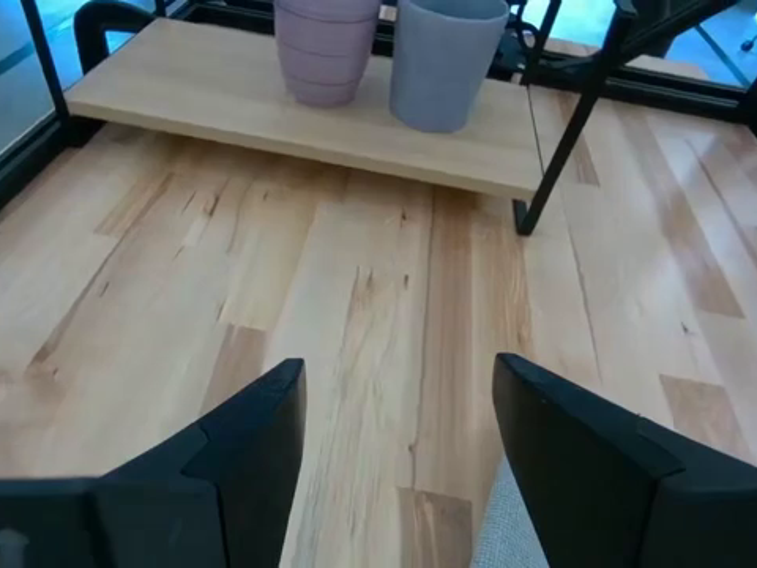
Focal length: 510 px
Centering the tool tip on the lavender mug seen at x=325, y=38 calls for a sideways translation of 3.1 cm left.
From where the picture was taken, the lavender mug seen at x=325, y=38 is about 39.7 cm away.
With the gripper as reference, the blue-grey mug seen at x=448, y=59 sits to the right.
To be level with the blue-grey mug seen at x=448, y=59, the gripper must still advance 33.2 cm.
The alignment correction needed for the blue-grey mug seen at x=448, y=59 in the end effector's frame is 6.4 cm right and 8.8 cm up.
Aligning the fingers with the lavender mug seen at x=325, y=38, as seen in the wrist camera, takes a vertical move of 10.4 cm up.
